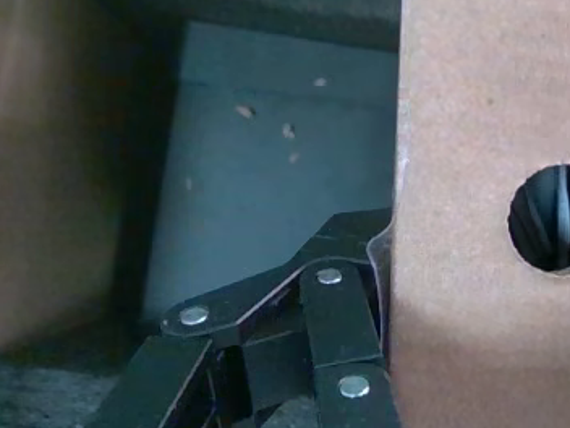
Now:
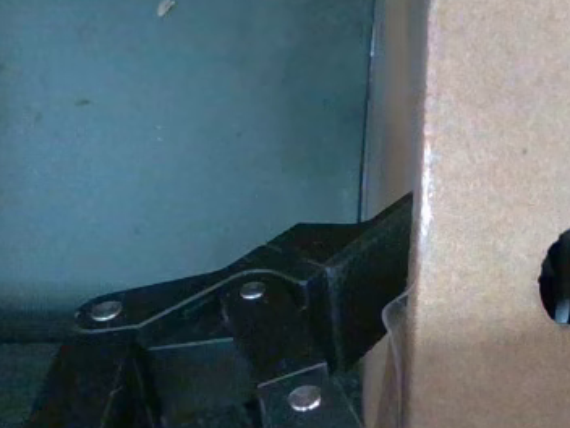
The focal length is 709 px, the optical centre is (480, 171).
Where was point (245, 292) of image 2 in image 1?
on the gripper
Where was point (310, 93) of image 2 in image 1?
[371, 210]
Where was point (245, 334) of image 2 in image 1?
on the gripper
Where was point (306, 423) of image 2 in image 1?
on the gripper
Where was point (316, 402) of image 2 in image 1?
on the gripper
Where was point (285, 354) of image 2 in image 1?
on the gripper
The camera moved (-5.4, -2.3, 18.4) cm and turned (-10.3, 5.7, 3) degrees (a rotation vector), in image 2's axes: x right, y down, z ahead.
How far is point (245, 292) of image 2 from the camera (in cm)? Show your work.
Same point in image 1: it moves with the camera, so can't triangulate
Depth: about 10.7 cm
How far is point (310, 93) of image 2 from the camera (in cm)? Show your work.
Same point in image 1: (371, 210)
Lens distortion: small
Without the rotation = (371, 210) rotated by (10.3, -5.7, -3) degrees = (295, 89)
Disparity in x = 295 - 310 = -15 px
Pixels from centre = 295 - 480 = -185 px
Depth = (focal length * move right - pixels from centre * move ahead) / disparity = (709 * (-5.4) - (-185) * 18.4) / (-15) = (-3828.6 - (-3404)) / (-15) = -424.6 / (-15) = 28.3 cm
